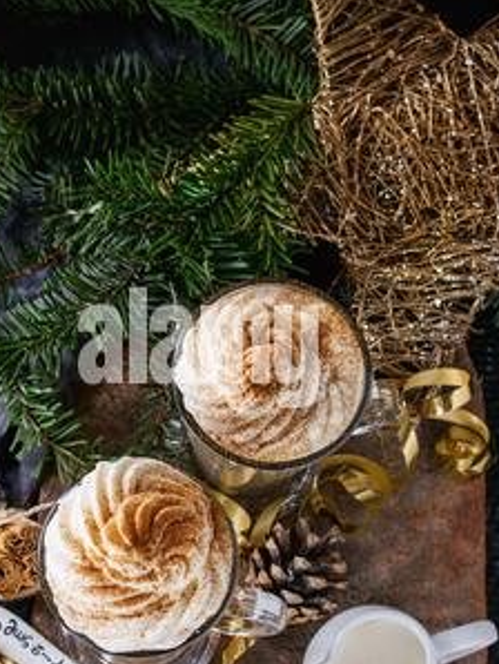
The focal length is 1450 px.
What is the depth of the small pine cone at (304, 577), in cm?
101.7
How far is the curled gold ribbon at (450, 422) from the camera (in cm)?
103.5
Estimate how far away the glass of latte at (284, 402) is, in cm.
87.2
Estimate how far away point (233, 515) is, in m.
1.021
